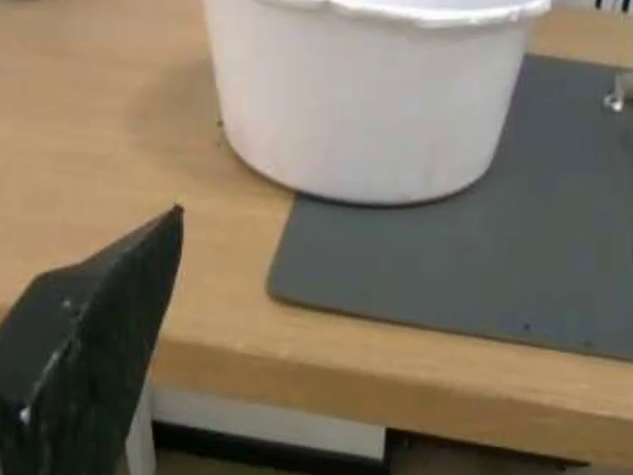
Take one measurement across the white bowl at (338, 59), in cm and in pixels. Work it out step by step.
Actual span ≈ 18.3 cm
Edge pixels: (209, 40), (513, 85)
Apparent span = √((513 - 209)² + (85 - 40)²) = 307 px
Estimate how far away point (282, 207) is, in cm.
35.2
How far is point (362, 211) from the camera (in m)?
0.350
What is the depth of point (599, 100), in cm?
51.9
